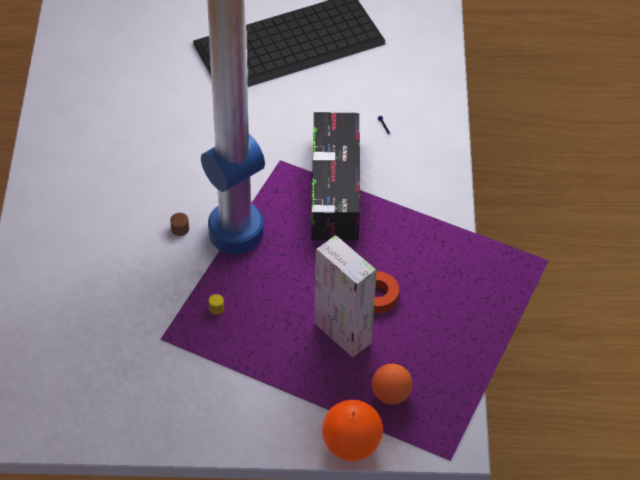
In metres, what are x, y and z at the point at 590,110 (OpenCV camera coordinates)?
(0.618, -0.296, 3.434)

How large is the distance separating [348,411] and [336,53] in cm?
74.8

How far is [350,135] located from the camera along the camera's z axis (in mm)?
2345

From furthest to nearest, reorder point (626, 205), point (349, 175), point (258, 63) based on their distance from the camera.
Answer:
point (626, 205)
point (258, 63)
point (349, 175)

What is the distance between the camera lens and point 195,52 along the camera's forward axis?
100.48 inches

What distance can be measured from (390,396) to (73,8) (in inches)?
38.22

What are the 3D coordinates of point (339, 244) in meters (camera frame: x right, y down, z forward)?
(0.027, 0.006, 2.071)

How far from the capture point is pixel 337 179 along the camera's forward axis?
7.507 feet

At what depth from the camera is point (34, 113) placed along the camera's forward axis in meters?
2.459

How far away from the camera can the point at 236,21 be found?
192.9cm

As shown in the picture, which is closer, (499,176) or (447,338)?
(447,338)

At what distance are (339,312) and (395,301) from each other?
0.130 m

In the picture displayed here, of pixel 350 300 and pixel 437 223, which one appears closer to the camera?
pixel 350 300

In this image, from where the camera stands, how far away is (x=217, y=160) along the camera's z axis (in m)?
2.133

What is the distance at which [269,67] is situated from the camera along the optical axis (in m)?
2.509

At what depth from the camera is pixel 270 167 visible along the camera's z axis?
2.394m

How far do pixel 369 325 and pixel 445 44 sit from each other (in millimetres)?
645
